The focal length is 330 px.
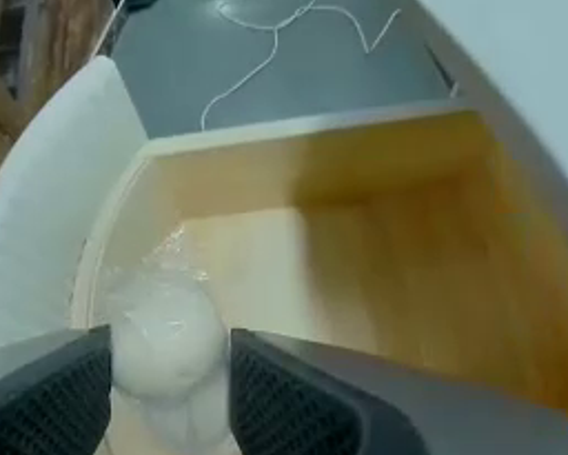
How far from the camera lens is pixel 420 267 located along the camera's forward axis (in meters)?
0.304

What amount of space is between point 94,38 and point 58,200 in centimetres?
134.0

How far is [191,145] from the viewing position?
221 millimetres

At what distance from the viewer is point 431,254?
309 millimetres

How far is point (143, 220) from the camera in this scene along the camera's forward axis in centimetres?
23.0

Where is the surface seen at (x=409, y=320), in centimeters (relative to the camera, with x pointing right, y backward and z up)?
(10.4, -28.5, -7.6)

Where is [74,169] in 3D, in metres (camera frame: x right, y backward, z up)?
(-0.111, -0.154, 0.029)

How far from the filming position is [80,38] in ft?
3.161

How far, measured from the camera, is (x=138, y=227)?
226 millimetres

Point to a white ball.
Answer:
[169,340]

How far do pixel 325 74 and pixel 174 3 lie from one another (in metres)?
0.943

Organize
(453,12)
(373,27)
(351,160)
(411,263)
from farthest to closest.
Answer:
(373,27)
(411,263)
(351,160)
(453,12)

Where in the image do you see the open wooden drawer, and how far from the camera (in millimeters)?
(353, 243), 311 millimeters

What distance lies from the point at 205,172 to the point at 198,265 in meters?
0.091

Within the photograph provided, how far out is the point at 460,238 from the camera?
1.029 feet

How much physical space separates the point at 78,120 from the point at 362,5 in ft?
5.592

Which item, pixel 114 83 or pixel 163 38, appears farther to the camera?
pixel 163 38

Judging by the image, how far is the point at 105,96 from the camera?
0.533 feet

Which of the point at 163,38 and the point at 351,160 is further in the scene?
the point at 163,38
